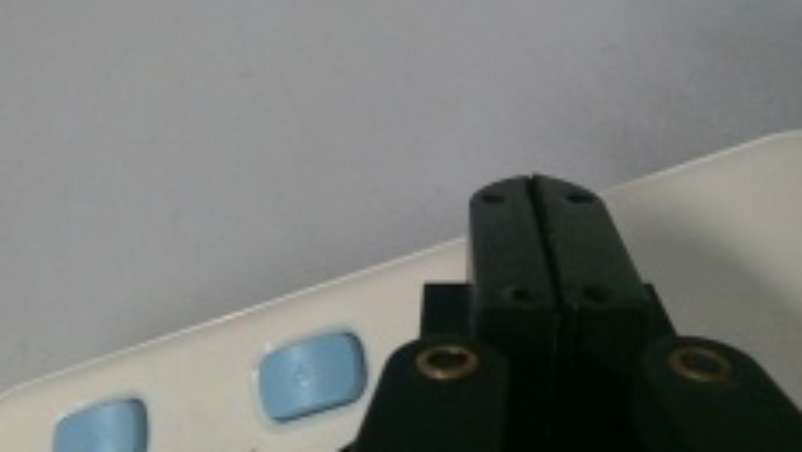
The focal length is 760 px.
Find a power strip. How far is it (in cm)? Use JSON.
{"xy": [775, 250], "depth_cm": 10.5}
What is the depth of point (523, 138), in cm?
15.7
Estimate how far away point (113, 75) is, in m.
0.206
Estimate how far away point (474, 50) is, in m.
0.168
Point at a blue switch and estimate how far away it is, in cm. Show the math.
Position in the image: (309, 376)
Opposite edges: (301, 341), (321, 408)
Span in pixels = √((321 − 301)² + (408 − 341)²) = 70 px
Physical span ≈ 1.1 cm
Depth = focal length × physical span ÷ span in pixels = 760 × 1.1 ÷ 70 = 11.9 cm
